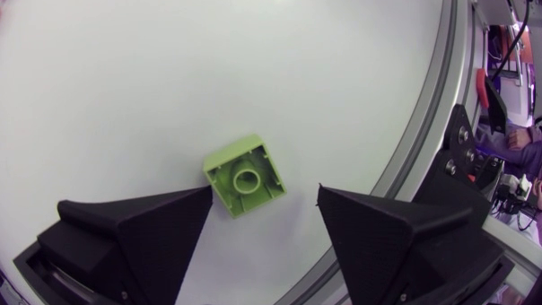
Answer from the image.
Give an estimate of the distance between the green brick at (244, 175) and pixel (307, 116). Best guess: 0.050 m.
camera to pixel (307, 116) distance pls That's 0.117 m.
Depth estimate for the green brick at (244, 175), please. It's 0.105 m away.
